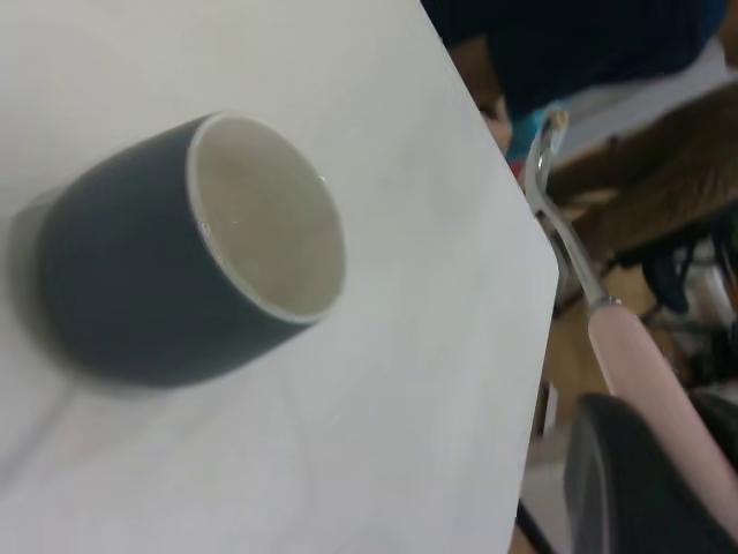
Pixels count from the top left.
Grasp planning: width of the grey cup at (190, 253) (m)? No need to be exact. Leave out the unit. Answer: 0.11
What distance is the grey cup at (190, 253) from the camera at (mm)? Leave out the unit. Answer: 219
